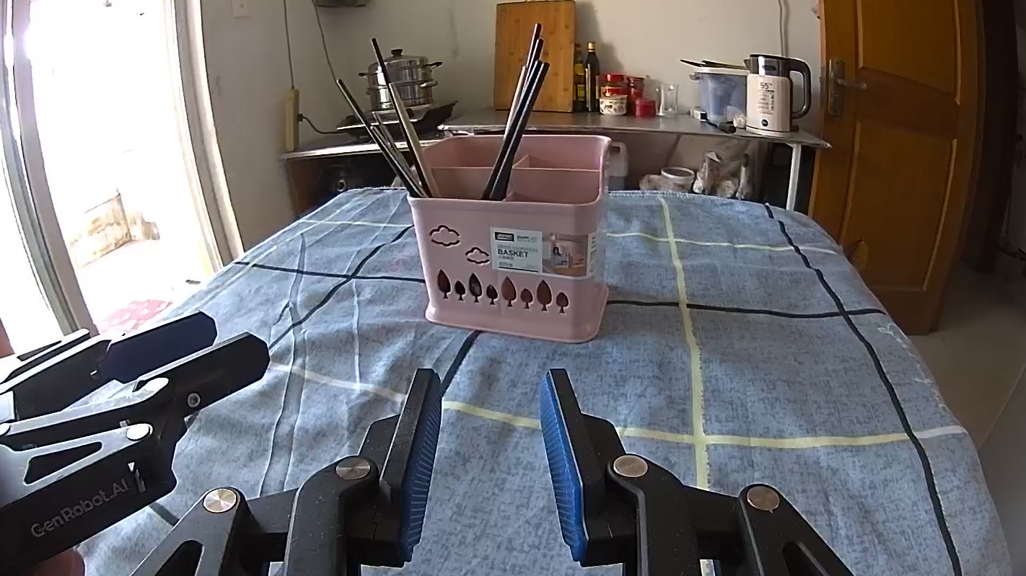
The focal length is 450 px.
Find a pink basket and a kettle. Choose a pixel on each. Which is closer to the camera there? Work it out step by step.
Pink basket: at (516, 264), depth ~ 32.5 cm
Kettle: at (768, 82), depth ~ 97.4 cm
Depths: 32.5 < 97.4
Answer: pink basket
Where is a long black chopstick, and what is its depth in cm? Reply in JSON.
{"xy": [395, 160], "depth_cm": 32.7}
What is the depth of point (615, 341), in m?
0.324
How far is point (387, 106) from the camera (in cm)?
144.8
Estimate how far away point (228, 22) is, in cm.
112.6
